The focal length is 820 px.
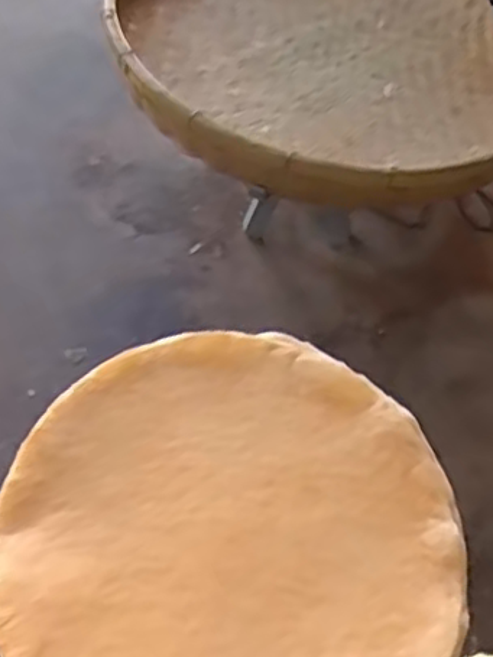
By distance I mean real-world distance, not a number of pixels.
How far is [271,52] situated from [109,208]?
0.484 m

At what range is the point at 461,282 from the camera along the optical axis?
1.662 meters

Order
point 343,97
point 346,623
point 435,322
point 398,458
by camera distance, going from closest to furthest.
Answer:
point 346,623 < point 398,458 < point 343,97 < point 435,322

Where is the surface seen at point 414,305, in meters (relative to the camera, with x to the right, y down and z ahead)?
(0.333, -0.047, 1.638)

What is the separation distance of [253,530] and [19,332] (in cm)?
106.7

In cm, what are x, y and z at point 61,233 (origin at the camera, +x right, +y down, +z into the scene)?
(-38.6, -19.9, 169.4)

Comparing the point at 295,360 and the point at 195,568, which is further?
the point at 295,360

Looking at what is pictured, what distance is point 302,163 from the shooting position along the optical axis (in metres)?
1.138

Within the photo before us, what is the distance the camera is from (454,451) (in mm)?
1514

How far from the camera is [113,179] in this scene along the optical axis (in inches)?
67.58

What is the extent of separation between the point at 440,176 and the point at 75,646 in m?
0.825

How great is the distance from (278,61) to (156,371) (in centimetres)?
87.4

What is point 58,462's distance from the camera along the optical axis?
2.224 ft

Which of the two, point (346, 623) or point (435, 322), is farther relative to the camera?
point (435, 322)

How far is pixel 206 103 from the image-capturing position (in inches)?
53.36

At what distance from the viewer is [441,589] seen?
0.653 meters

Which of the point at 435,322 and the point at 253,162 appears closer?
the point at 253,162

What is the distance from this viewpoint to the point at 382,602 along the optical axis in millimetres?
646

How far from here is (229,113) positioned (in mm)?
1332

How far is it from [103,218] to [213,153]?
0.537m

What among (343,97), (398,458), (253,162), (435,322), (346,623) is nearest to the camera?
(346,623)

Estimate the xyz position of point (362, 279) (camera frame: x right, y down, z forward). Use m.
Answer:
(0.231, -0.099, 1.642)

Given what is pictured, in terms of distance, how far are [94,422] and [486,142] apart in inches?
36.73
